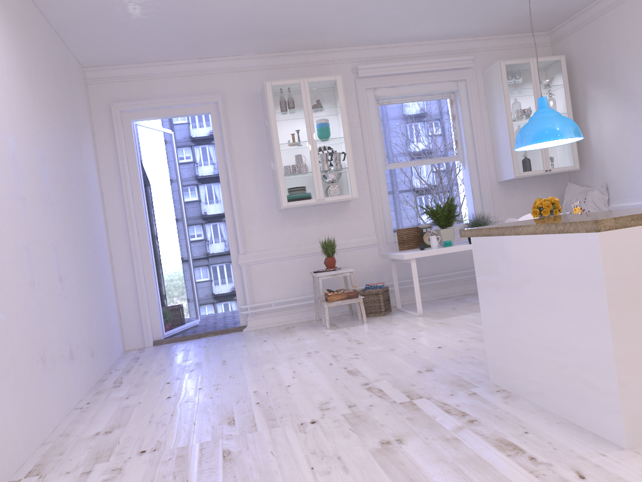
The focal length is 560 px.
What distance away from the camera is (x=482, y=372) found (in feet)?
10.6

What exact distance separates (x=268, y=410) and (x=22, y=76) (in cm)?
267

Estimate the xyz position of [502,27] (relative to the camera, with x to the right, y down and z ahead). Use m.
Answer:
(2.04, -2.40, 6.26)

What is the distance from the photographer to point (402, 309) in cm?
586

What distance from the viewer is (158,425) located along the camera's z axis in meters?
3.09

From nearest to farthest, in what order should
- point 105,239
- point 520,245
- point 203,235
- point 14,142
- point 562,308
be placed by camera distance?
point 562,308
point 520,245
point 14,142
point 105,239
point 203,235

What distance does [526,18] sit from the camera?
6.05 metres

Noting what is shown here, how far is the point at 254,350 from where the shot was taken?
483 cm

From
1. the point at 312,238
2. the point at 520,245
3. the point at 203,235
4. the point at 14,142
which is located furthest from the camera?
the point at 203,235

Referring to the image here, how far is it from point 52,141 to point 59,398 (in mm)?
1874

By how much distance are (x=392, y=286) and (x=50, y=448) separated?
409cm

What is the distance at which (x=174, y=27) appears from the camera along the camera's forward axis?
498cm

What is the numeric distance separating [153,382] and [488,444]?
2720mm

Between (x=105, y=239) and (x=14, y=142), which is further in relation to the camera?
(x=105, y=239)

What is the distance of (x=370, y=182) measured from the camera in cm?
626

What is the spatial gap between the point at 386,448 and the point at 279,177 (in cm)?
376

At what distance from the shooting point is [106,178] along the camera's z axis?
227 inches

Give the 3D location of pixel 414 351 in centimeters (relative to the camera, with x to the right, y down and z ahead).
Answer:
(67, 79, 397)

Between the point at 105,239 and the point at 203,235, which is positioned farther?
the point at 203,235

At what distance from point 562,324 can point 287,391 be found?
173 cm

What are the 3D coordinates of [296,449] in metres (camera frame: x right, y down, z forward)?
(-0.11, 0.92, 2.47)

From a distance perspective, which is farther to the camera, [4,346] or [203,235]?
[203,235]

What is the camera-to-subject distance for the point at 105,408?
11.8ft
